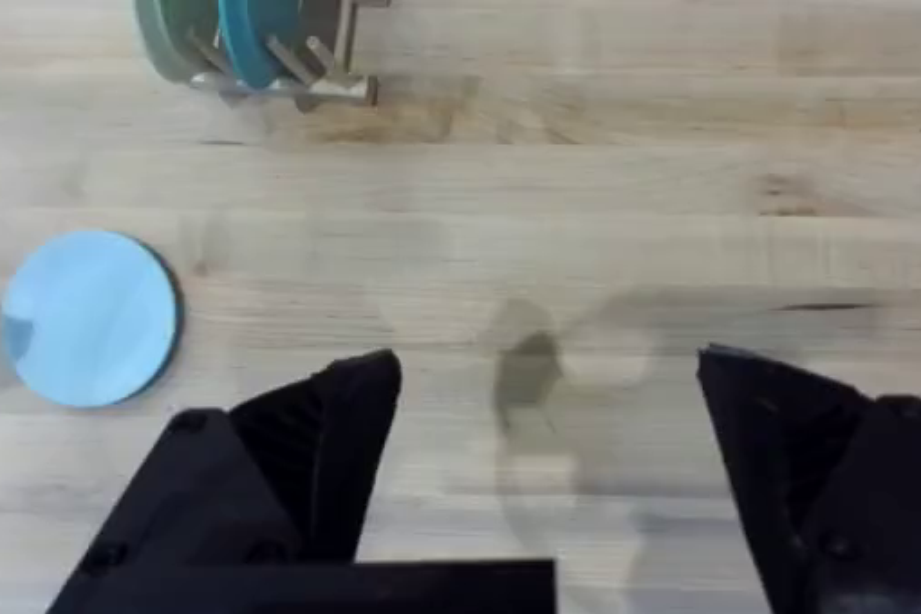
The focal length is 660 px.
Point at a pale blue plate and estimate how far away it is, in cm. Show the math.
Location: (89, 300)
Edge pixels: (2, 318), (177, 318)
Size in pixels = 177 - 2 = 175 px
True size: about 11.9 cm
Depth = focal length * true size / size in pixels = 660 * 11.9 / 175 = 44.9 cm
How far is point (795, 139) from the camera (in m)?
0.423
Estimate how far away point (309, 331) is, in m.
0.430
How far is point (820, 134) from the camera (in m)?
0.423
